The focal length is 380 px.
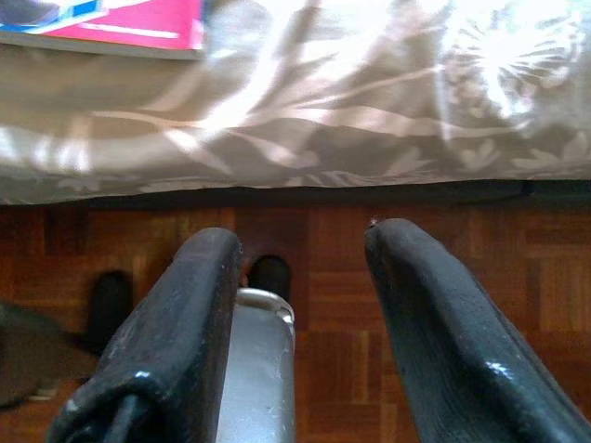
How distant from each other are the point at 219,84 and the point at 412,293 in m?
0.19

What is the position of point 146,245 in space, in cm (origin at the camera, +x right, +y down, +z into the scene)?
(-27.6, 4.5, 68.3)

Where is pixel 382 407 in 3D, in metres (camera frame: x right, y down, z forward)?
(0.162, 0.348, 0.695)

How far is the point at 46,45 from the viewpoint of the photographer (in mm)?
205

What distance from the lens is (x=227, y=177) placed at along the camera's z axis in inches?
10.87

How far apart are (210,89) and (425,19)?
0.13 metres

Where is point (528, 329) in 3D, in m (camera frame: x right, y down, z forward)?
(0.441, 0.204, 0.702)

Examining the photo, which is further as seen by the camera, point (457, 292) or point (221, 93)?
point (221, 93)

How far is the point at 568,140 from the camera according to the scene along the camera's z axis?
10.67 inches

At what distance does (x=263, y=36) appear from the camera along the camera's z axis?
216mm

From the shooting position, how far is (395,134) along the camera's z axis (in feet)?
0.85

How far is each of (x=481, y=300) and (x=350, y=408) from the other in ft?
2.35

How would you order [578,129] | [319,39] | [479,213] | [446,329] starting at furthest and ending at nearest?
[479,213] > [578,129] > [319,39] > [446,329]

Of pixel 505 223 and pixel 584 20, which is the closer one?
pixel 584 20

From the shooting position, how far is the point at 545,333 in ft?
2.30

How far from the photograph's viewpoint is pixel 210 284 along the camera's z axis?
2.74 inches

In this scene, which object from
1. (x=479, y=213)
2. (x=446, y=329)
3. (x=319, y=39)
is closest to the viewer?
(x=446, y=329)

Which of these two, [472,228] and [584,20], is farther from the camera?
[472,228]

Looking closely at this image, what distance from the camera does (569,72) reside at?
0.23m

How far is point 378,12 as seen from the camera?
213 millimetres

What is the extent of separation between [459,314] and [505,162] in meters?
0.27

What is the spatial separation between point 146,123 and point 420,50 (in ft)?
0.57

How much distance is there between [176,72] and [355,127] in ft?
0.39
